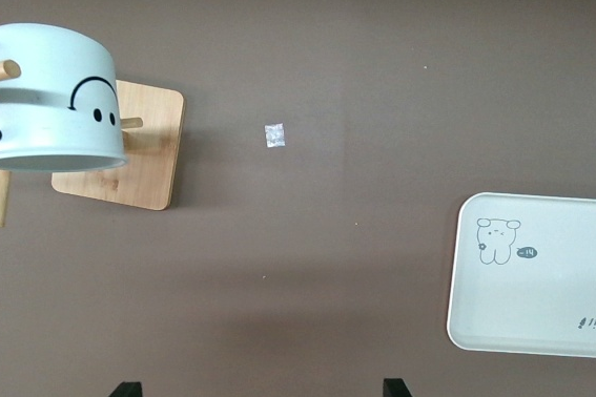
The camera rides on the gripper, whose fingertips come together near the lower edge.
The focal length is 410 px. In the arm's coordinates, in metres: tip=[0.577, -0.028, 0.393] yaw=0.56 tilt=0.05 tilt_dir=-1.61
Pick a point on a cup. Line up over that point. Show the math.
Cup: pixel (50, 120)
Spot straight below the gripper: (292, 242)
Gap right in the image ≈ -0.150 m
Gap up in the image ≈ 0.127 m
Image right, in the arm's axes = (cos(yaw), sin(yaw)) = (cos(0.56), sin(0.56)) = (0.847, 0.531)
Image up, in the arm's axes = (-sin(yaw), cos(yaw)) = (-0.531, 0.847)
Move = gap right * image right + gap up * image up = -0.150 * (0.847, 0.531) + 0.127 * (-0.531, 0.847) = (-0.194, 0.028) m
Goal = tip + move = (0.577, -0.028) + (-0.194, 0.028) = (0.383, 0.000) m
Length of the move = sqrt((-0.194)^2 + 0.028^2) = 0.196 m
Lined up before the move (within 0.02 m)? 0.196 >= 0.02, so no
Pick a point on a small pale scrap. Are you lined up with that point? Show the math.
Small pale scrap: pixel (272, 130)
Spot straight below the gripper: (292, 242)
Gap right in the image ≈ -0.023 m
Gap up in the image ≈ 0.153 m
Image right, in the arm's axes = (cos(yaw), sin(yaw)) = (cos(0.56), sin(0.56)) = (0.847, 0.531)
Image up, in the arm's axes = (-sin(yaw), cos(yaw)) = (-0.531, 0.847)
Move = gap right * image right + gap up * image up = -0.023 * (0.847, 0.531) + 0.153 * (-0.531, 0.847) = (-0.101, 0.117) m
Goal = tip + move = (0.577, -0.028) + (-0.101, 0.117) = (0.476, 0.089) m
Length of the move = sqrt((-0.101)^2 + 0.117^2) = 0.155 m
Lined up (within 0.02 m)? 0.155 >= 0.02, so no
